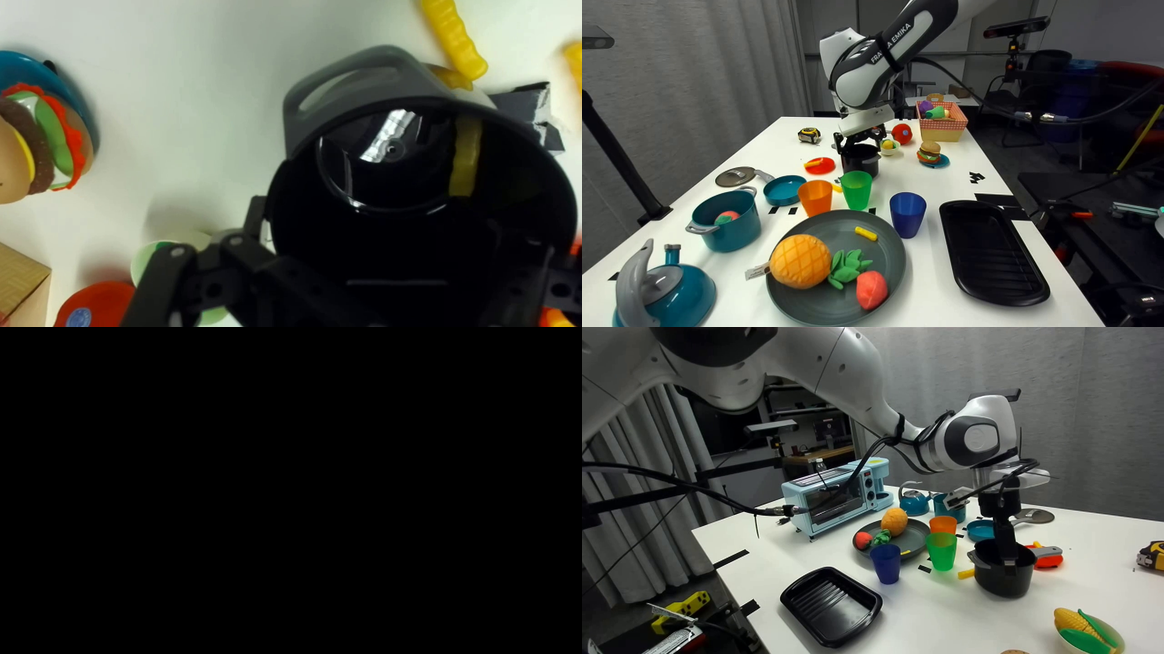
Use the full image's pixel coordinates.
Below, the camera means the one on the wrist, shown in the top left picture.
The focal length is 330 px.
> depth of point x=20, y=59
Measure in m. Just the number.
0.224
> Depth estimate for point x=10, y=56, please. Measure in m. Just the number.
0.226
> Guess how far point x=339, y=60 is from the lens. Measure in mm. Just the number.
184
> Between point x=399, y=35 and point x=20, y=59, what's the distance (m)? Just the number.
0.245
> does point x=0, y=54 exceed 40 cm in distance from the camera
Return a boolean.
false
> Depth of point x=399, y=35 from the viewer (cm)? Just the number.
17.8
